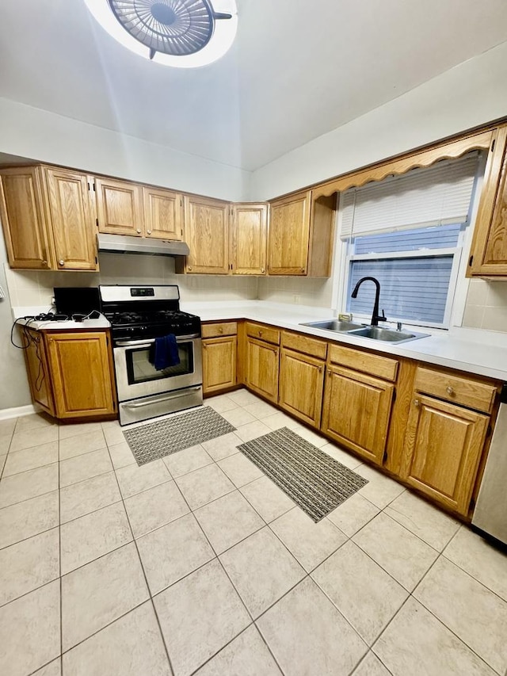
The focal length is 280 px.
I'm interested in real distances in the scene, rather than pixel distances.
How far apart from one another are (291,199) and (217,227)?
2.79 feet

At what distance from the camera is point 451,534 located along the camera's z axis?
4.88 ft

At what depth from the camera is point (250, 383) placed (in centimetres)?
310

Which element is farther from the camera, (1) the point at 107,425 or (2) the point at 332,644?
(1) the point at 107,425

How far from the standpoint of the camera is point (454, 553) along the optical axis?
138 cm

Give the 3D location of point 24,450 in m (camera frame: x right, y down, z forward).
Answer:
(-1.74, 0.85, 2.10)

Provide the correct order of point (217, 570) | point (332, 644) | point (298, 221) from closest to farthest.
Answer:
point (332, 644) < point (217, 570) < point (298, 221)

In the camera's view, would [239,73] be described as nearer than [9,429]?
Yes

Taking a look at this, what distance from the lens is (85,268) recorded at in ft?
8.02

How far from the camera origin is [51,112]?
2.16 metres

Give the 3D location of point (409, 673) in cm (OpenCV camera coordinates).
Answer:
(54, 116, 96)

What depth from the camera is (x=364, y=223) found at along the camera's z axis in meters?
2.48

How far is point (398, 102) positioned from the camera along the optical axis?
1870 millimetres

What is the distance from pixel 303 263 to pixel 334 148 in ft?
3.17

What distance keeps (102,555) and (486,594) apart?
175cm

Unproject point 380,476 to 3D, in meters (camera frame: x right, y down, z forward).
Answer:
(0.88, 0.96, 1.91)

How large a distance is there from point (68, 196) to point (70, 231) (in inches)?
10.8

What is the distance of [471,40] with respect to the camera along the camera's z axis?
1.43 m

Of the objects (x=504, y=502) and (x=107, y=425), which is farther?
(x=107, y=425)

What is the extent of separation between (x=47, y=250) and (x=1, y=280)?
52 cm

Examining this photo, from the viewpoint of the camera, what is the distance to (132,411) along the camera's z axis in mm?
2473

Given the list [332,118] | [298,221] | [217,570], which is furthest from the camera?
[298,221]

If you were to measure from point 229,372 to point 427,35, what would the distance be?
2821mm
